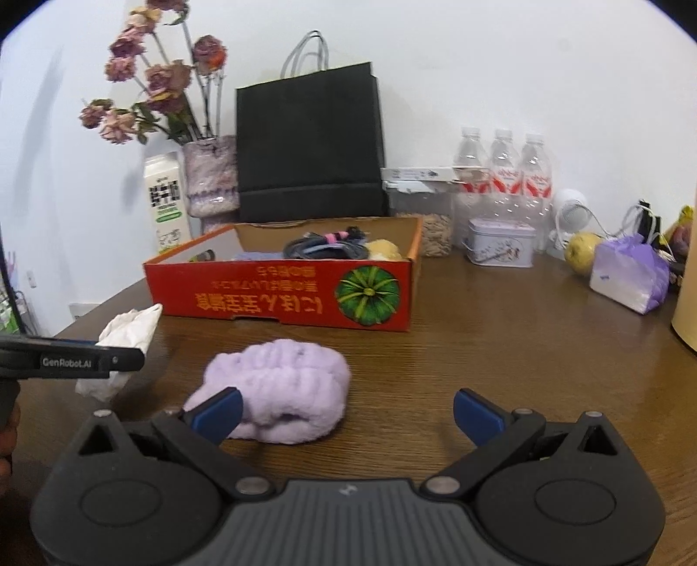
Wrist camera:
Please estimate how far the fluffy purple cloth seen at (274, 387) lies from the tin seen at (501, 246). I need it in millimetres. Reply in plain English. The distance separating the fluffy purple cloth seen at (274, 387) and the tin seen at (501, 246) is roughly 413 millimetres.
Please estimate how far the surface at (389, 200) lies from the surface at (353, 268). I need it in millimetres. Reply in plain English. The distance separating the surface at (389, 200) and the surface at (353, 268) is roughly 258 millimetres.
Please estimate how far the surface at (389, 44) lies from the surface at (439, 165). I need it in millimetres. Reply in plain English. The distance separating the surface at (389, 44) and the surface at (439, 165) is roughly 264 millimetres.
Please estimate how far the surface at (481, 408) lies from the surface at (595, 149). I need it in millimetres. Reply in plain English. The distance separating the surface at (481, 408) and the surface at (595, 149) is roughly 654 millimetres.
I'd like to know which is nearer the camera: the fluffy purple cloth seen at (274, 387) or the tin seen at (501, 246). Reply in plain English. Looking at the fluffy purple cloth seen at (274, 387) and the tin seen at (501, 246), the camera sits closer to the fluffy purple cloth.
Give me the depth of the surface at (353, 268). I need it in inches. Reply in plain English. The surface at (353, 268) has a depth from the camera of 11.0 inches.
